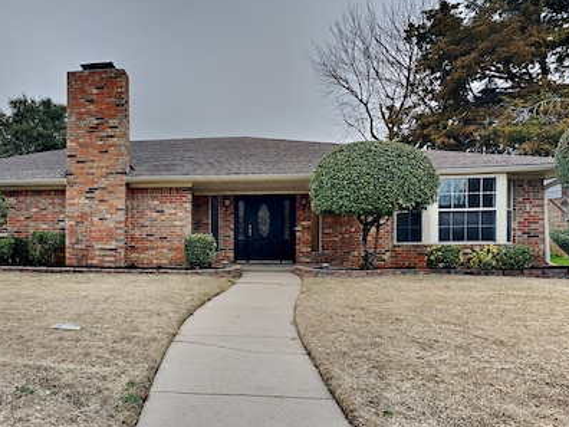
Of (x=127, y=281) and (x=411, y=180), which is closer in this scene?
(x=127, y=281)

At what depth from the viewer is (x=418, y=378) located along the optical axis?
3365mm

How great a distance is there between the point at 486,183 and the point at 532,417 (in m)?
9.14

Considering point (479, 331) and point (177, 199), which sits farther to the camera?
point (177, 199)

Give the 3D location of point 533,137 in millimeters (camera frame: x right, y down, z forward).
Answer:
(9439, -2980, 17831)

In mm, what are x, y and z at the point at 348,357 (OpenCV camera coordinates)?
(532, 1271, 3843)

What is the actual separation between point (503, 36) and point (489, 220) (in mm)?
12785

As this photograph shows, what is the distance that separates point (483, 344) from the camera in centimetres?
434

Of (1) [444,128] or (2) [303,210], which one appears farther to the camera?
(1) [444,128]

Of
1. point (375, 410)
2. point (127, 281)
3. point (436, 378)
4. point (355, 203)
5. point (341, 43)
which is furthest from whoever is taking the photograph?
point (341, 43)

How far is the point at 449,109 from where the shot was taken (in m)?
21.4

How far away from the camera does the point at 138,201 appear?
10.3m

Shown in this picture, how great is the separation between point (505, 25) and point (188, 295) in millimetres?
20292

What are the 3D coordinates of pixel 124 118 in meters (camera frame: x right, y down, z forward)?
(-3.99, -2.35, 9.71)

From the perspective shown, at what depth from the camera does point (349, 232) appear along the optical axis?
452 inches

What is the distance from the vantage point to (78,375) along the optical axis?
2.97 meters

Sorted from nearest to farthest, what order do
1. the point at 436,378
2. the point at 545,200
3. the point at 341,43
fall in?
1. the point at 436,378
2. the point at 545,200
3. the point at 341,43

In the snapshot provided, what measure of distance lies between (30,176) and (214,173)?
495cm

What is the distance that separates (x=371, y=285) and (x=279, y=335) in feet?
12.8

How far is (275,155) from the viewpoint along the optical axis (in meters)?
12.2

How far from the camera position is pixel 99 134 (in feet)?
31.7

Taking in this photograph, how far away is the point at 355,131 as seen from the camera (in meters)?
21.6

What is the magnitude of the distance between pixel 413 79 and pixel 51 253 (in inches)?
739
